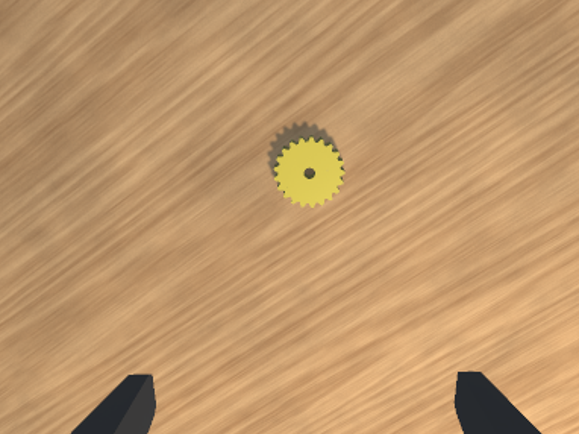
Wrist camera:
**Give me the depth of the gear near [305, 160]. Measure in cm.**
27.4 cm

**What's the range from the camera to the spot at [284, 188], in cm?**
27.9 cm

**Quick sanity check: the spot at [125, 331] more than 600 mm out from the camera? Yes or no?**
no

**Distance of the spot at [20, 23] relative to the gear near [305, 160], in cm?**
15.8 cm

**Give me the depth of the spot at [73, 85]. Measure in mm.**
274 mm

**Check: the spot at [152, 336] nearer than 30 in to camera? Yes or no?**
yes

